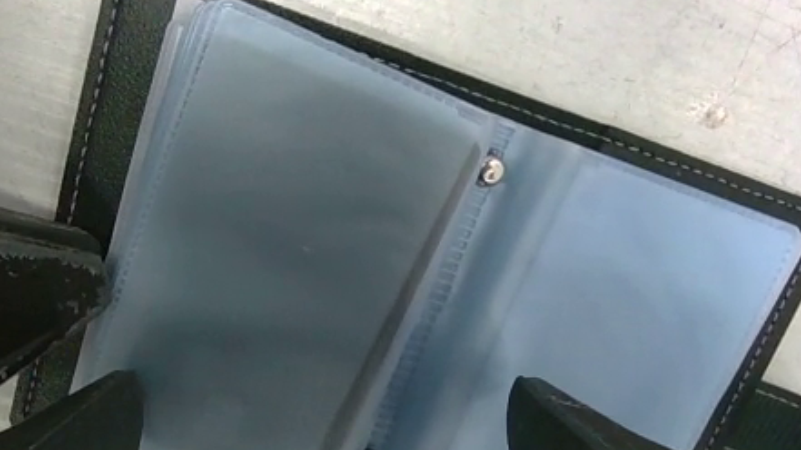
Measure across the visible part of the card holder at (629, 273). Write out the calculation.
Actual size ≈ 15.5 cm
Edge pixels: (66, 181), (730, 423)
Size in the image = √((730 − 66)² + (423 − 181)²) = 707 px
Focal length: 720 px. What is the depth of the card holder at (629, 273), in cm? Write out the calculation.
Depth = focal length × actual size ÷ size in the image = 720 × 15.5 ÷ 707 = 15.8 cm
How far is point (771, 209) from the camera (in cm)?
15.1
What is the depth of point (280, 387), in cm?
15.3
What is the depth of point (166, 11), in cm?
13.4
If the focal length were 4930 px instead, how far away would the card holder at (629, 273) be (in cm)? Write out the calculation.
Depth = focal length × actual size ÷ size in the image = 4930 × 15.5 ÷ 707 = 108.1 cm
